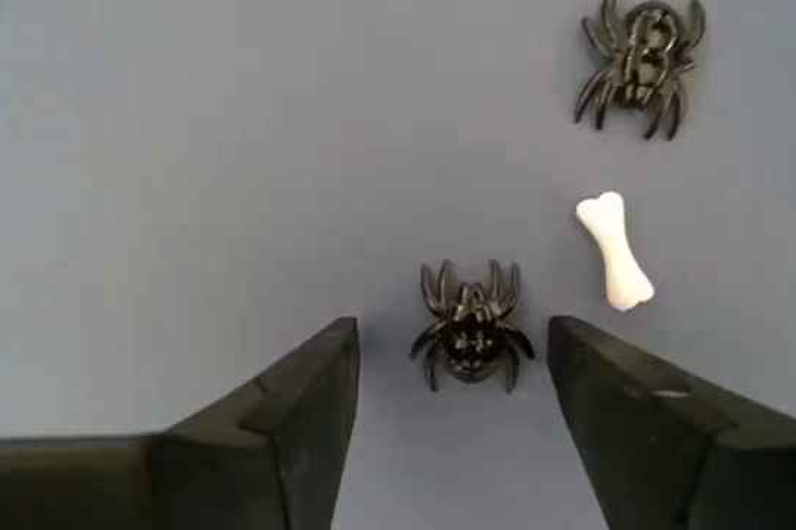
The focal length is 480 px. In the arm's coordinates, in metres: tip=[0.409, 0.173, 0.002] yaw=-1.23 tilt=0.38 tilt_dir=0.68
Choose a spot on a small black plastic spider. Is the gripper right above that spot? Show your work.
Small black plastic spider: at (472, 327)
Going straight down, the gripper lands at: (456, 345)
Error right in the picture ≈ 0.004 m
Error up in the picture ≈ 0.005 m
Picture right, in the arm's axes = (cos(yaw), sin(yaw)) = (cos(-1.23), sin(-1.23)) = (0.334, -0.942)
Picture up, in the arm's axes = (-sin(yaw), cos(yaw)) = (0.942, 0.334)
Move = error right × picture right + error up × picture up = 0.004 × (0.334, -0.942) + 0.005 × (0.942, 0.334) = (0.006, -0.002) m
New position = tip + move = (0.409, 0.173) + (0.006, -0.002) = (0.415, 0.171) m
Length of the move = √(0.006² + (-0.002)²) = 0.006 m
Lined up (within 0.02 m)? 0.006 < 0.02, so yes
